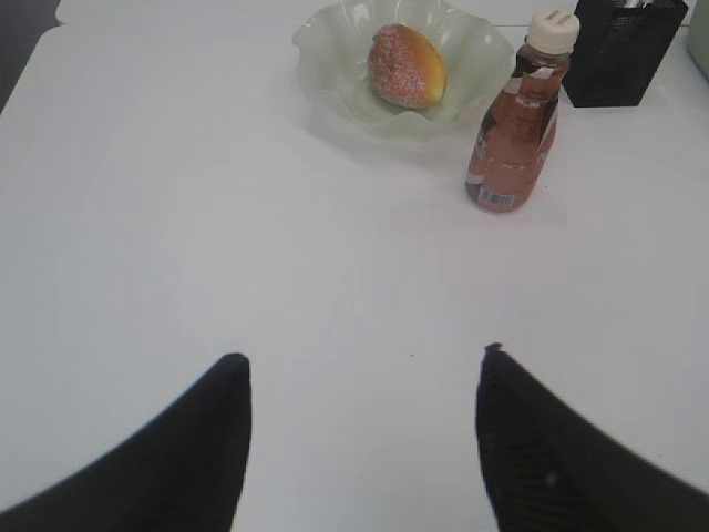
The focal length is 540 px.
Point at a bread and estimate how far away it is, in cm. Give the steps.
Pixel: (407, 65)
Edge pixels: (369, 56), (446, 81)
Apparent span = sqrt((446 - 369)^2 + (81 - 56)^2) = 81 px
True span: about 7.9 cm
Depth = focal length * true span / apparent span = 540 * 7.9 / 81 = 52.7 cm
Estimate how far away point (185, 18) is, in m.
0.632
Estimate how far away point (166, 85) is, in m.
0.553
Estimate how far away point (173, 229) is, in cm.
43.7
